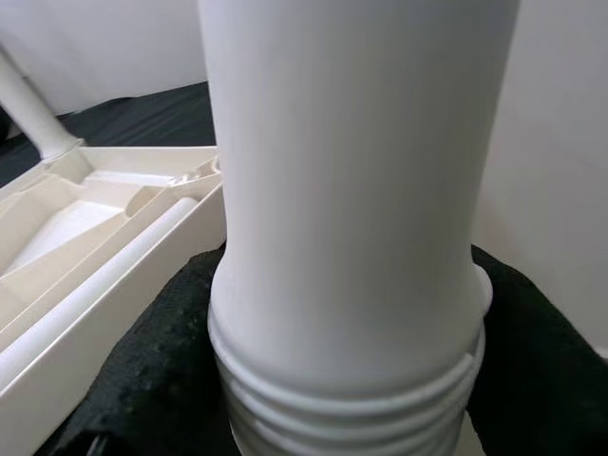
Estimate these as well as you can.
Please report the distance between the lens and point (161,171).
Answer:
13.2 inches
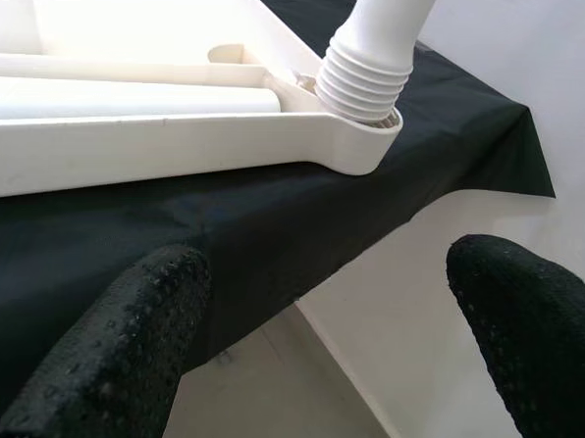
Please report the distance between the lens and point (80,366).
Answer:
2.2 inches
